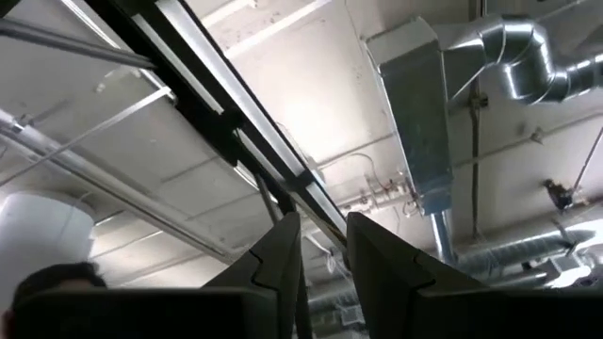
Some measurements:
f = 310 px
(1) Say which is more distant from the camera: point x=449, y=220 or point x=355, y=166. Answer in JSON.
Solution: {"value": "point x=449, y=220"}
(2) Looking at this photo, what's the depth of point x=445, y=79? I need it in centimeters. Roughly is fine. Answer in JSON.
Solution: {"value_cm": 193}
(3) Give the range difference of point x=546, y=189 relative to point x=140, y=177. I need it in centimeters. Roughly is fine. Answer in JSON.
Solution: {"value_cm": 93}
(4) What is the depth value of point x=269, y=91? I need it in centimeters. Roughly is fine. Answer in JSON.
Solution: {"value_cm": 220}
(5) I'd like to know the distance between point x=355, y=166 and point x=449, y=220. I need it in centimeters. Roughly is fine. Answer in JSON.
Solution: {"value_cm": 138}
(6) Does point x=497, y=99 lie beyond 120 centimeters of the camera? Answer in JSON.
Solution: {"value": true}
